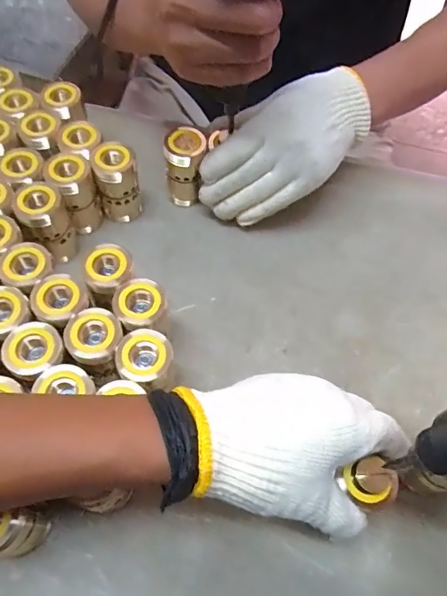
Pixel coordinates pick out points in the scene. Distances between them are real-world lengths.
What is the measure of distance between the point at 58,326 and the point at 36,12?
57.4cm

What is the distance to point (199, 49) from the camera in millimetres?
307

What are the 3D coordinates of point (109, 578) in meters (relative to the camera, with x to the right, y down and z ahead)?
(-0.080, 0.197, 0.318)

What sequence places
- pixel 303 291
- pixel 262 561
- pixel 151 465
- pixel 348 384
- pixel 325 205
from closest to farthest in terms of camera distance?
pixel 151 465 → pixel 262 561 → pixel 348 384 → pixel 303 291 → pixel 325 205

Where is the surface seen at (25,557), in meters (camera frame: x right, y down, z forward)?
(-0.138, 0.180, 0.315)

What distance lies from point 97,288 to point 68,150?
14.9 centimetres

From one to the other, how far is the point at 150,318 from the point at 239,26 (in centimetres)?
20.9

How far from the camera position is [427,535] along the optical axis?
0.34 metres

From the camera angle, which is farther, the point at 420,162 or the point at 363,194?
the point at 420,162

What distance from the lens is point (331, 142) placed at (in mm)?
412

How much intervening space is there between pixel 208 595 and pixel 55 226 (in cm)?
31.7

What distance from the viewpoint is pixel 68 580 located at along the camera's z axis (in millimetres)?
313

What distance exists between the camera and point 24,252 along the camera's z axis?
355 millimetres

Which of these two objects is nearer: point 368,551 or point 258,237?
point 368,551

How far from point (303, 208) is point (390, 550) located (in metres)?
0.33

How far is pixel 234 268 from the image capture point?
446mm

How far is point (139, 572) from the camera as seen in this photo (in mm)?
323

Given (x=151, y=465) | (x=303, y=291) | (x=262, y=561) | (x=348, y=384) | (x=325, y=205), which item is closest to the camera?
(x=151, y=465)

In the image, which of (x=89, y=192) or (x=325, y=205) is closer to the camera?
(x=89, y=192)

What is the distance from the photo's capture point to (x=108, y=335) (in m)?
0.33

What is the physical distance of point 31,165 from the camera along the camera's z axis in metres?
0.41

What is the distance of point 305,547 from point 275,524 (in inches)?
1.02

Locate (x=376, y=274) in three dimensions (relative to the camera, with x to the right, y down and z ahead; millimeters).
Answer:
(153, -24, 452)
